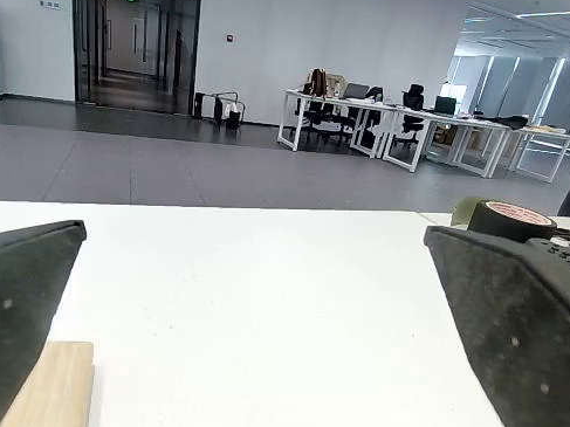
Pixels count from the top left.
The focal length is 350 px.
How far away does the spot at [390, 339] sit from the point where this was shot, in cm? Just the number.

28.8

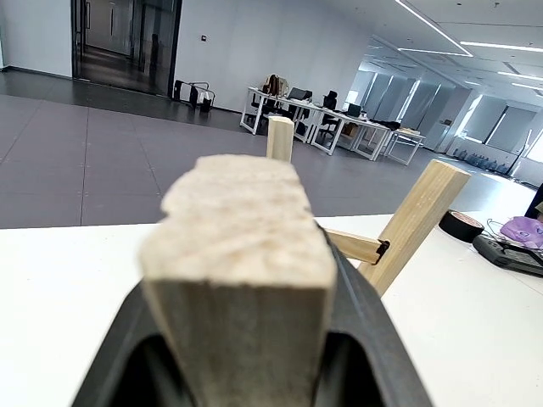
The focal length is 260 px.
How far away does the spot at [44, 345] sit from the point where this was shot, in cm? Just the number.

23.0

